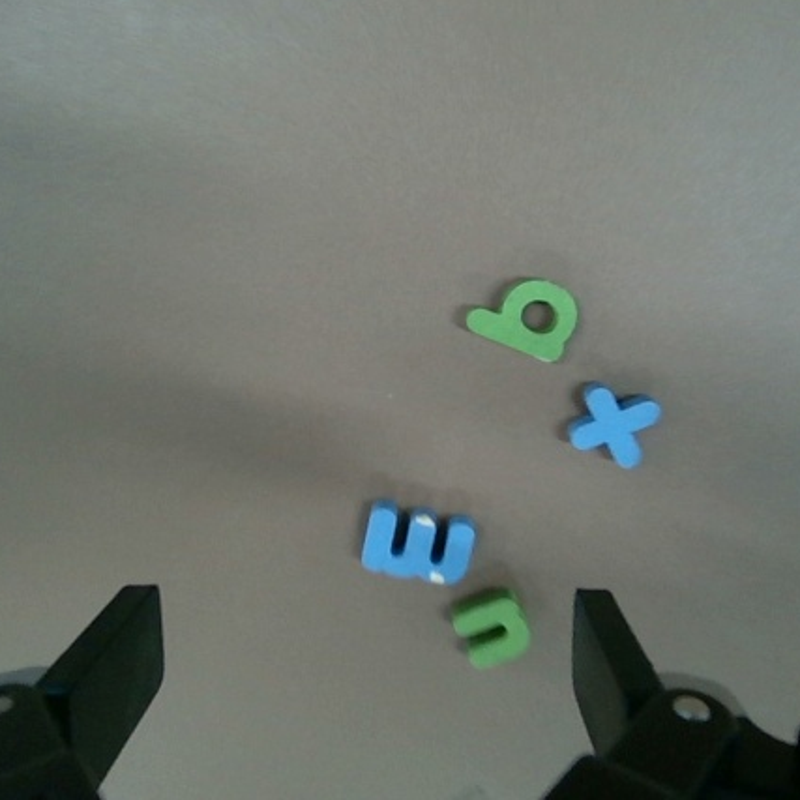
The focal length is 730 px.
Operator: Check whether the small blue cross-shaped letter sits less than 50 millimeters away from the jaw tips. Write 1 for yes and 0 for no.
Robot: 0
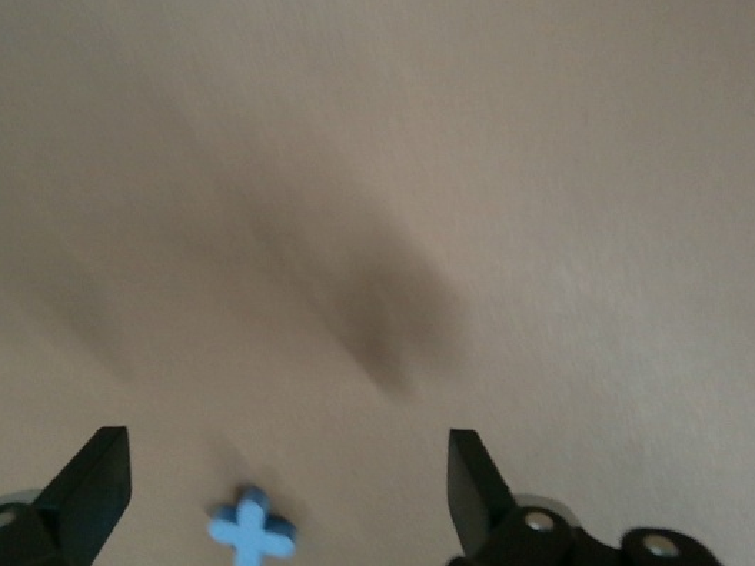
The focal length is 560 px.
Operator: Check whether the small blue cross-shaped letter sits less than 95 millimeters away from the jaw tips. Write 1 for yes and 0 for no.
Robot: 1
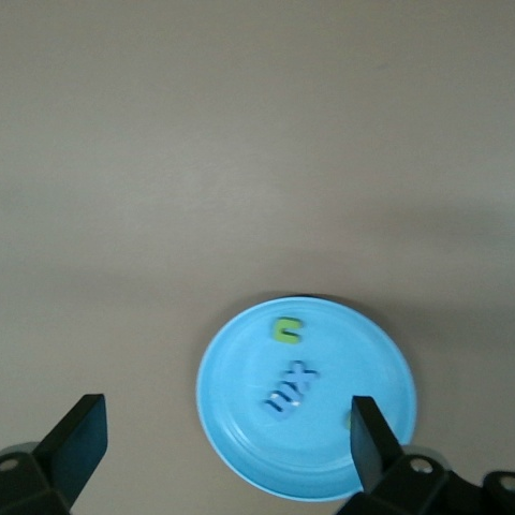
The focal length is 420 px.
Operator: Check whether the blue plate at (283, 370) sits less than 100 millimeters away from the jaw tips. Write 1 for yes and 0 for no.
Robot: 0
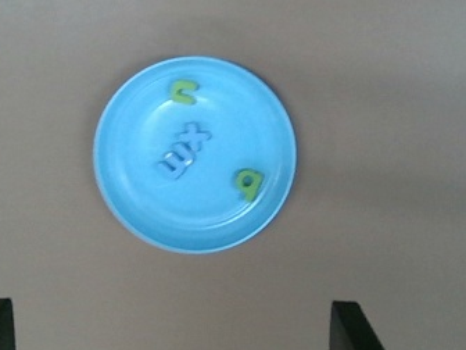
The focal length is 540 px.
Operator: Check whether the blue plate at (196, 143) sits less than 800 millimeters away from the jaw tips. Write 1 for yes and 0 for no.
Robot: 1
